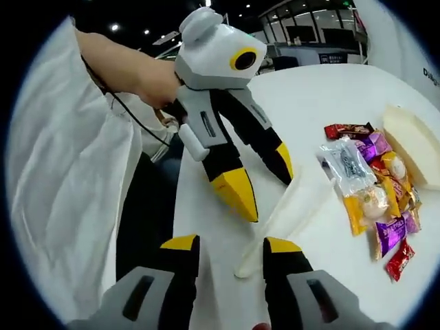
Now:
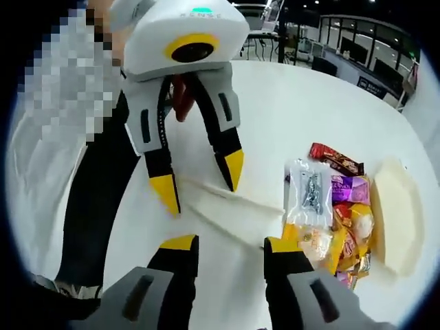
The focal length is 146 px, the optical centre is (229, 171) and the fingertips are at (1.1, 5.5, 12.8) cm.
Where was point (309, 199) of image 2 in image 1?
[349, 170]
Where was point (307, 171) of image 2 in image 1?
[336, 150]
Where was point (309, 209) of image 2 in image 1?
[354, 177]
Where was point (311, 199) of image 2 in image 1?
[351, 169]
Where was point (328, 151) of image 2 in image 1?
[340, 127]
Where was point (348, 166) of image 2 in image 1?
[359, 130]
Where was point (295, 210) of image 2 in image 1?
[344, 184]
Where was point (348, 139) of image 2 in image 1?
[345, 108]
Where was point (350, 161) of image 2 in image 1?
[359, 126]
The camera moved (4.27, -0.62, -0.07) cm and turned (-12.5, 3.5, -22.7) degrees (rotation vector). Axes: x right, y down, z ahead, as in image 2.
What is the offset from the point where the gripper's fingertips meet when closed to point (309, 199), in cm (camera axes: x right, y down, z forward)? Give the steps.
Same point in image 1: (349, 170)
Lens distortion: too large to triangulate
Depth ~ 14.0 cm
Right of the camera ~ 8.7 cm
Down from the camera ~ 3.1 cm
Offset = (right, down, depth) - fingertips = (8.7, 3.1, 14.0) - (1.1, 5.5, 12.8) = (7.6, -2.4, 1.2) cm
Would closing now pinch that exact spot? no
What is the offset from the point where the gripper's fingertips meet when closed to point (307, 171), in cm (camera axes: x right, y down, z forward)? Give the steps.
Same point in image 1: (336, 150)
Lens distortion: too large to triangulate
Depth ~ 15.7 cm
Right of the camera ~ 9.4 cm
Down from the camera ~ 0.0 cm
Offset = (right, down, depth) - fingertips = (9.4, 0.0, 15.7) - (1.1, 5.5, 12.8) = (8.3, -5.5, 2.9) cm
Would closing now pinch that exact spot? no
